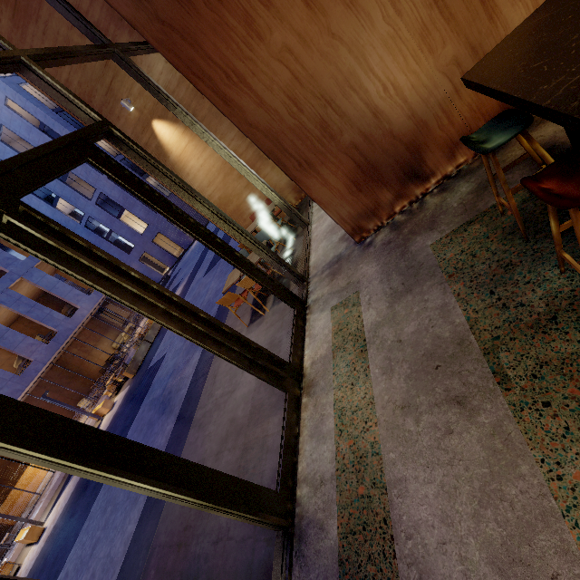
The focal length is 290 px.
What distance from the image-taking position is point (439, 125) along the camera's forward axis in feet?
11.2

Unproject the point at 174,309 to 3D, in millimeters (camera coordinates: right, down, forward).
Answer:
(-1128, 190, 2830)

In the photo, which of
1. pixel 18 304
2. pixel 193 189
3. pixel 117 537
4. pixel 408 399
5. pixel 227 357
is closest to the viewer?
pixel 408 399

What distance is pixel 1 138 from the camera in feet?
93.5

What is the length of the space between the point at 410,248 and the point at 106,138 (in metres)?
4.12

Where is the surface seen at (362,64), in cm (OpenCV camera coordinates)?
(77, -240, 309)

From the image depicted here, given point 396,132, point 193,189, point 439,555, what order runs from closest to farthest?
point 439,555, point 396,132, point 193,189

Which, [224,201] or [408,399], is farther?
[224,201]

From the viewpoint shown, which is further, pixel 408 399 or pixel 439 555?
pixel 408 399

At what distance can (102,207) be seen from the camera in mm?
33812

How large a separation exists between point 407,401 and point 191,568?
317 centimetres

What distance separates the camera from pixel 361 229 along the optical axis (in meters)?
4.39

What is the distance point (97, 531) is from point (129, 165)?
36487 millimetres

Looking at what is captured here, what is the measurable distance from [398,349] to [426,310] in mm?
472

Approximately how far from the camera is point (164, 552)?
384cm

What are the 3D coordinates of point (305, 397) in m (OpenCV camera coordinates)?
(0.19, 1.28, 3.46)

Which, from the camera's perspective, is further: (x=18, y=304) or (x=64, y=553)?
(x=18, y=304)

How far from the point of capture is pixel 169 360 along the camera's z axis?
37.0ft

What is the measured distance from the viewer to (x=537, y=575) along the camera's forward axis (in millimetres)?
1431

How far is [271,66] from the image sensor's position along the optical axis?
3.16 m

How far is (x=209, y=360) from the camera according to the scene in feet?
25.7

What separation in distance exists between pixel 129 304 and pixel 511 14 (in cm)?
451

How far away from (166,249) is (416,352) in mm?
37379
